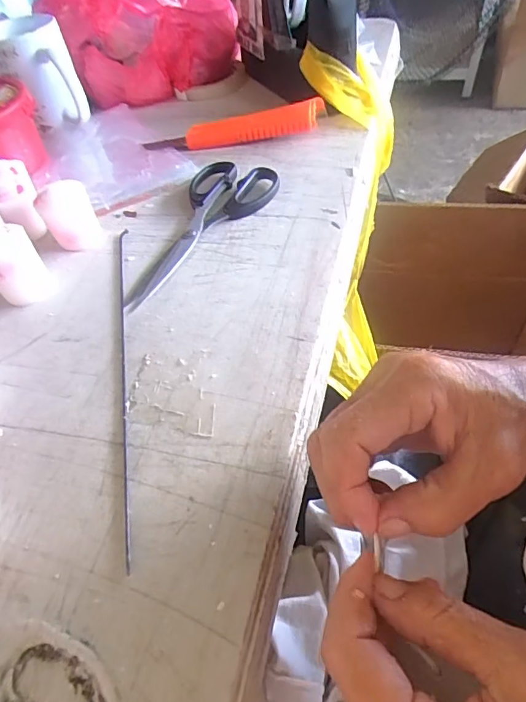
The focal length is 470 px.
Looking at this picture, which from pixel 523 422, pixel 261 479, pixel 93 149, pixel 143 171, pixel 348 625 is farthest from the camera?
pixel 93 149

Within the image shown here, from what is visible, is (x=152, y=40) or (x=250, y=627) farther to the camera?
(x=152, y=40)

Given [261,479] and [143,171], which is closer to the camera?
[261,479]

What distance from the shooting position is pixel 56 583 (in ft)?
0.71

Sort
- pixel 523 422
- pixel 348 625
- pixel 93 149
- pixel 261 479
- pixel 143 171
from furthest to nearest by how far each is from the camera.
pixel 93 149
pixel 143 171
pixel 261 479
pixel 523 422
pixel 348 625

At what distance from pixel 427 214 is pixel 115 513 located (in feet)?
1.99

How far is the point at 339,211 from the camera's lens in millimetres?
376

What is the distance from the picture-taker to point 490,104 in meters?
1.83

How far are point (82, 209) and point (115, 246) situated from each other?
0.04 metres

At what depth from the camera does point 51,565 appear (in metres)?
0.22

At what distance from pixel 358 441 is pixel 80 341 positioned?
0.673ft

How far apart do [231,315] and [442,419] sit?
0.16m

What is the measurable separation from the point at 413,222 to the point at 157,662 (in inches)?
25.43

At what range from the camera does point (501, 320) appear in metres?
0.80

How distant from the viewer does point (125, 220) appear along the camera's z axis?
396 millimetres

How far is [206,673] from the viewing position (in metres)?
0.19

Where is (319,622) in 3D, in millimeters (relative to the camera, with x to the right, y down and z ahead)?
(37, 177, 309)

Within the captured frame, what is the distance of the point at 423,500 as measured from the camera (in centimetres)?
18.3

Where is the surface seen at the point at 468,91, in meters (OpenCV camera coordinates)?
(0.829, -1.048, 1.917)

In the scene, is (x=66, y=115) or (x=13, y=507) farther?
(x=66, y=115)

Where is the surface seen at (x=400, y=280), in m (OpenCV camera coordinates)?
(0.225, -0.116, 0.779)

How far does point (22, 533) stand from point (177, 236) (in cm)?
23.2

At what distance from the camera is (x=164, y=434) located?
258 millimetres
